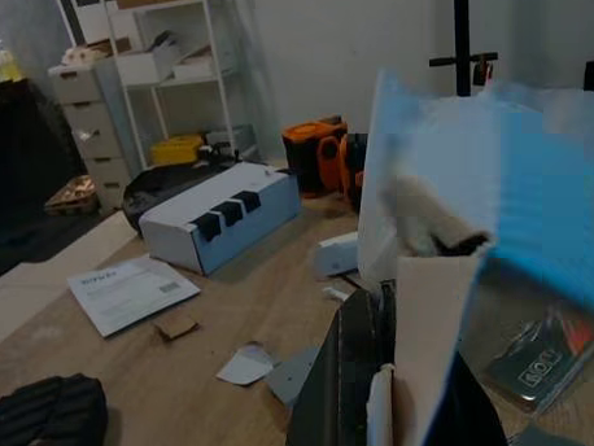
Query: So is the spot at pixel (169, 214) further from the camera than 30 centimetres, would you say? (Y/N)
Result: Y
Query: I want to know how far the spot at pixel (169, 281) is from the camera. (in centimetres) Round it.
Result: I'd say 56 centimetres.
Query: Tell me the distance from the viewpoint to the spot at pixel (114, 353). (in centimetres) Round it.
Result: It's 47 centimetres away.
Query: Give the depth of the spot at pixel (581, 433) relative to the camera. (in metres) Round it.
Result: Estimated at 0.30 metres.
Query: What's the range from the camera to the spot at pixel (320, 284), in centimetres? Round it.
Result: Roughly 51 centimetres.
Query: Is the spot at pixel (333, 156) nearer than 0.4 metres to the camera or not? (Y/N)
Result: N
